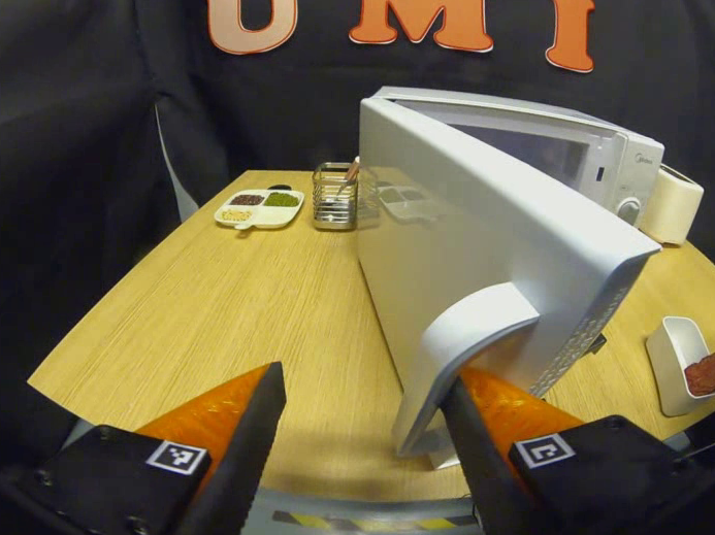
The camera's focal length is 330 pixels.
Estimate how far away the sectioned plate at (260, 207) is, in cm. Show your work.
Real size ≈ 18.1 cm
Edge pixels: (218, 209), (301, 206)
Apparent size = √((301 − 218)² + (209 − 206)²) = 83 px
Depth = focal length × real size / apparent size = 330 × 18.1 / 83 = 72.0 cm
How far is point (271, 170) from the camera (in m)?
0.964
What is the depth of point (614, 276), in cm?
7.8
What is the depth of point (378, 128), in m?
0.316
